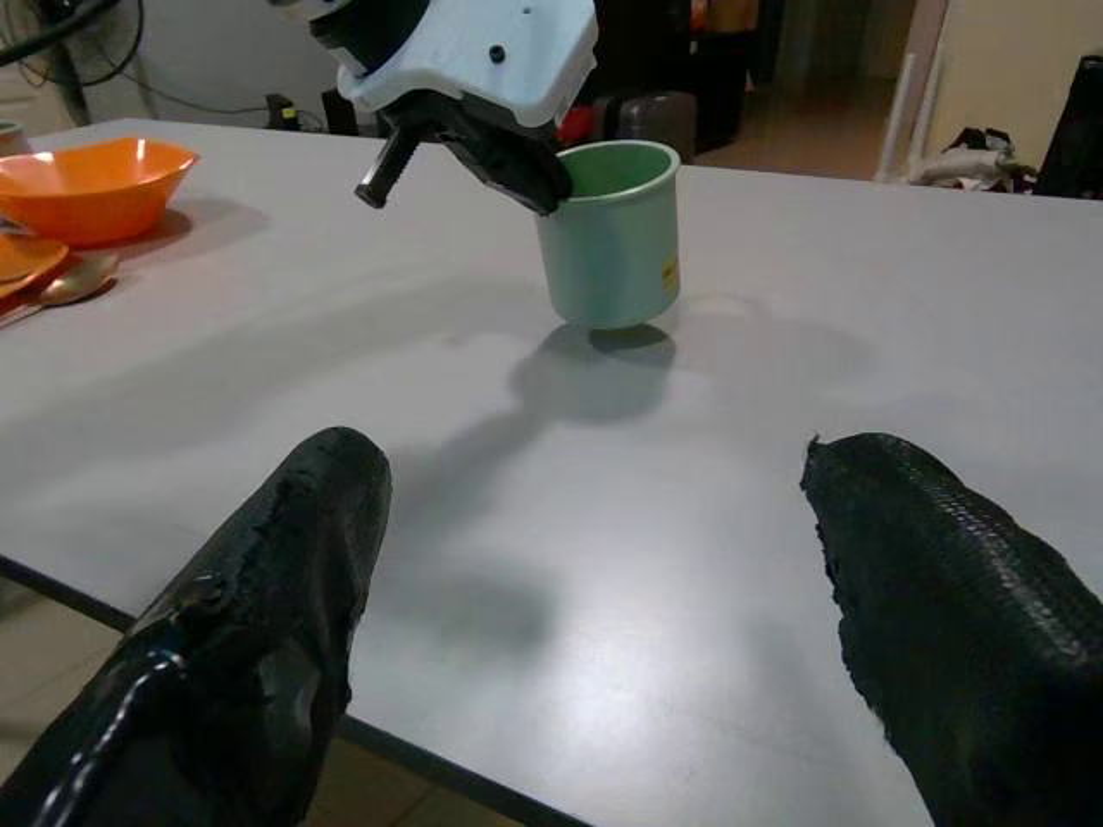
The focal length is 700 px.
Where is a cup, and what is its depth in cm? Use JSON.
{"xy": [610, 236], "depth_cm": 35.2}
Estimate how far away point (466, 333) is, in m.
0.436
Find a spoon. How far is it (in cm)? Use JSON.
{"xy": [90, 274], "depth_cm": 53.6}
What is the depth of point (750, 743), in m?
0.210
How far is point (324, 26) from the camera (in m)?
0.249
